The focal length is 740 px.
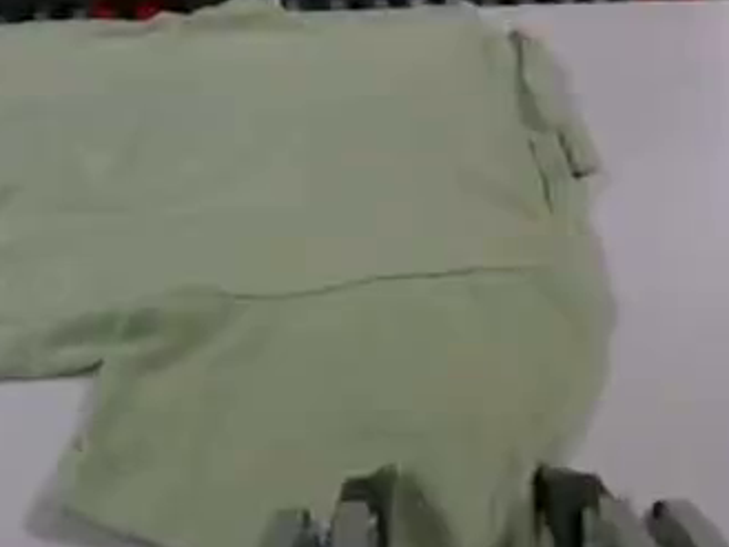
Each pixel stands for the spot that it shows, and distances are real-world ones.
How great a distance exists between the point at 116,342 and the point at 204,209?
4.22 inches

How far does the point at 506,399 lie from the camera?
25.4 centimetres

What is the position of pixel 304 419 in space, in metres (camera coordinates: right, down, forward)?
(-0.020, 0.051, 0.255)

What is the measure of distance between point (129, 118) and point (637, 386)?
37.0 centimetres

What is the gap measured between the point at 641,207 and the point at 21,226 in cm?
31.0

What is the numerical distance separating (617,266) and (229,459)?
188 mm

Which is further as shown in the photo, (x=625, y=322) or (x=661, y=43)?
(x=661, y=43)

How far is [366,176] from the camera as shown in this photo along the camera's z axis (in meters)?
0.407

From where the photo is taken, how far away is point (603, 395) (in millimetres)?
254

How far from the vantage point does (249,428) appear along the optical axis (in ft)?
0.832

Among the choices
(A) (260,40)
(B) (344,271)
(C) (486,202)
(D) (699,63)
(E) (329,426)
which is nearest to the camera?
(E) (329,426)

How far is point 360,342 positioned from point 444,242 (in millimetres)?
80

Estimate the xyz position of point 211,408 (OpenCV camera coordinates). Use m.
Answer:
(-0.053, 0.048, 0.264)

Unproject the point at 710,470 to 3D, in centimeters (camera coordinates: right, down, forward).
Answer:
(11.2, 6.3, 22.1)

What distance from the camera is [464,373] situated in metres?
0.267

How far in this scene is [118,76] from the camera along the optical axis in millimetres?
560

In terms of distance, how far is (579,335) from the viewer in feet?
0.922

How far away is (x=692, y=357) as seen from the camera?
267mm

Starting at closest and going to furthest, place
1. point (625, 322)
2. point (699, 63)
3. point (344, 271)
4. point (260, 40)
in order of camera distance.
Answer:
point (625, 322)
point (344, 271)
point (699, 63)
point (260, 40)

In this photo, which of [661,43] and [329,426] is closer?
[329,426]

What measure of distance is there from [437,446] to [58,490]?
0.395 feet

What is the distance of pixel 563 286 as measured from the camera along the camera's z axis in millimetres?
308

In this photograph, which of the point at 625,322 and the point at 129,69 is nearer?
the point at 625,322
